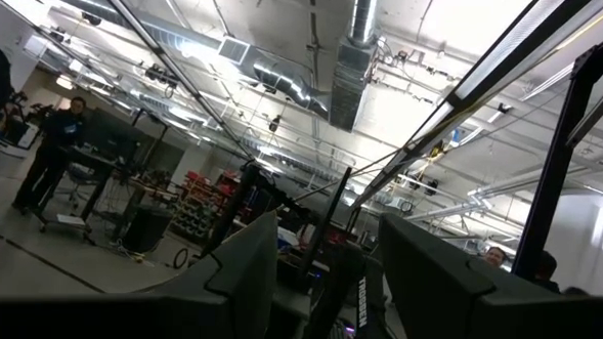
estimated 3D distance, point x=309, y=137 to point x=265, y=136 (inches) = 25.1
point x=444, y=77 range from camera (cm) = 260.7
